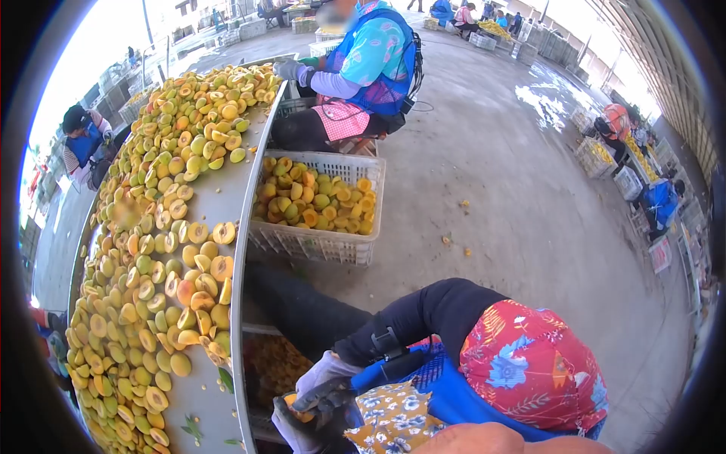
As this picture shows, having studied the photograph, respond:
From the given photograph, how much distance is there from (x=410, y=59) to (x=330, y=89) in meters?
0.32

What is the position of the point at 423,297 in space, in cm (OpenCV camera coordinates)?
(7.4, 10.7, 32.4)

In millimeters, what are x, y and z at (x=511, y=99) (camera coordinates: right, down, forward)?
(1560, -1424, 1993)

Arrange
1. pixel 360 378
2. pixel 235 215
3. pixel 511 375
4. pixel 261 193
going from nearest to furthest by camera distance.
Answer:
pixel 511 375, pixel 360 378, pixel 235 215, pixel 261 193

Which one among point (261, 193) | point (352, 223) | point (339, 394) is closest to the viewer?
point (339, 394)

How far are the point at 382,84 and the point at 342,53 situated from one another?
0.673 ft

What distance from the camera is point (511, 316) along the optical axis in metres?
0.17

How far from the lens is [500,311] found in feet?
0.62

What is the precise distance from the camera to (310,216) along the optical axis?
81.8 centimetres

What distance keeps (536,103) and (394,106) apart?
2.65 m

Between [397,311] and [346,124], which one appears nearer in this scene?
[397,311]

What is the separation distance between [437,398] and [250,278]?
2.948 feet

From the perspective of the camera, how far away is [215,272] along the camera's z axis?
1.443 ft

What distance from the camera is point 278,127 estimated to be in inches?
31.31

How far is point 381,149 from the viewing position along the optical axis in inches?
51.22

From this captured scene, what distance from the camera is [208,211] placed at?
1.849 feet

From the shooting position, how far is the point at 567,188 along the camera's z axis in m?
1.31

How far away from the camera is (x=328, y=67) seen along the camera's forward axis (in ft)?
2.56

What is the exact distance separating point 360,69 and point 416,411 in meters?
0.86

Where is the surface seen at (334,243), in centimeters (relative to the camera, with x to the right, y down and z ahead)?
(-13.0, 6.1, 76.6)

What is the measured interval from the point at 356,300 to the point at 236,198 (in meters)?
0.57

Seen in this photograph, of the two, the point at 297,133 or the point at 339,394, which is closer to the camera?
the point at 339,394
